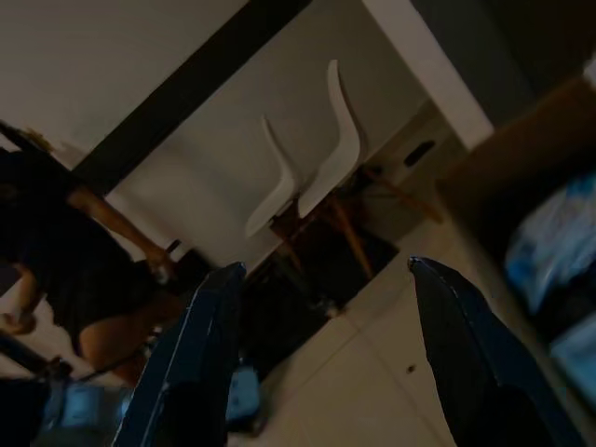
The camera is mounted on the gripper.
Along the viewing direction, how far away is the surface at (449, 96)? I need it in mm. 889 mm
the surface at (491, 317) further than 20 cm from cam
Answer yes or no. no
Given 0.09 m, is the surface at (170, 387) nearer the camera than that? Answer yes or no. yes
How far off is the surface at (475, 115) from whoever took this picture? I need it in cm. 88.0 cm
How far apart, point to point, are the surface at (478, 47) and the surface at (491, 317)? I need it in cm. 94.5 cm
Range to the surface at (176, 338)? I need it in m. 0.072 m
